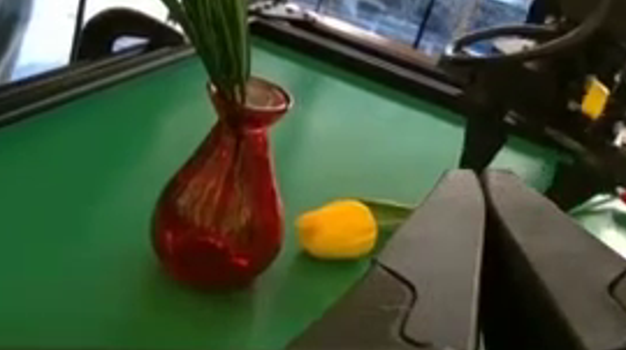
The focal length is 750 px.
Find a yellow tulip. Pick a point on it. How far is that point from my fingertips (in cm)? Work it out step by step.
Where the fingertips would meet: at (472, 209), depth: about 11.0 cm
Yellow tulip: at (337, 228), depth: about 42.9 cm
Ahead = object depth - fingertip depth = 42.9 - 11.0 = 31.9 cm
Right of the fingertips: about -4.7 cm
Down from the fingertips: about 6.7 cm
Total distance = sqrt(ahead^2 + right^2 + down^2) = sqrt(31.9^2 + (-4.7)^2 + 6.7^2) = 32.9 cm
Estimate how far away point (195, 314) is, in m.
0.363
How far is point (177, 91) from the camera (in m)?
0.587
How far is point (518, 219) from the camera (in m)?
0.086
